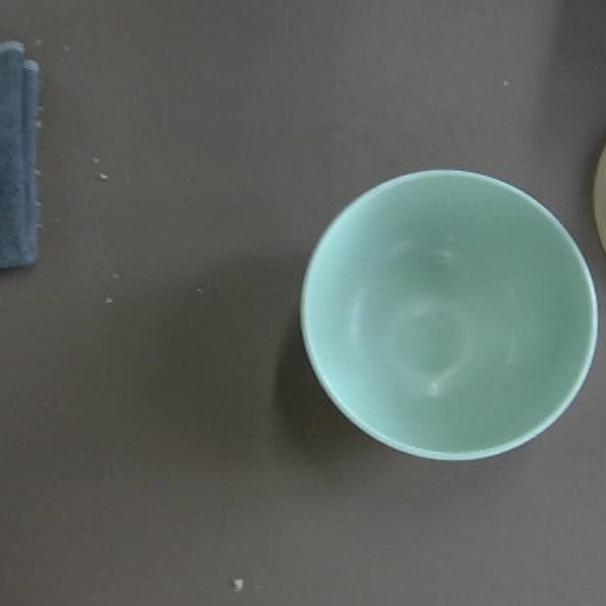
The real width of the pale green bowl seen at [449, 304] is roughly 5 inches.
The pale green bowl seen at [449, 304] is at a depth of 15 inches.
